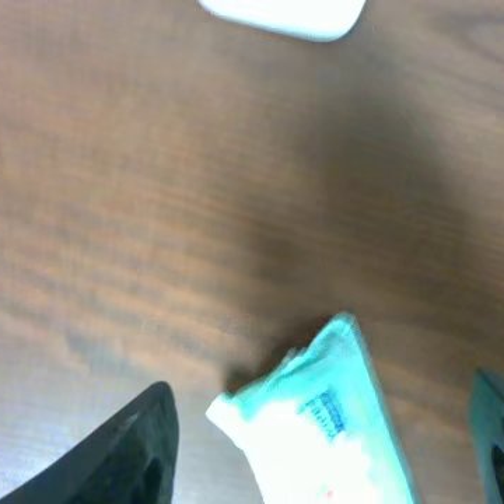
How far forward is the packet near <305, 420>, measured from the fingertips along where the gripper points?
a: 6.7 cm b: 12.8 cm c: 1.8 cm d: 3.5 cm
a: 6.7 cm
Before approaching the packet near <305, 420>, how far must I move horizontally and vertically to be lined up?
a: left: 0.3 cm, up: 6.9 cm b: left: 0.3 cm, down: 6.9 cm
b: left: 0.3 cm, down: 6.9 cm
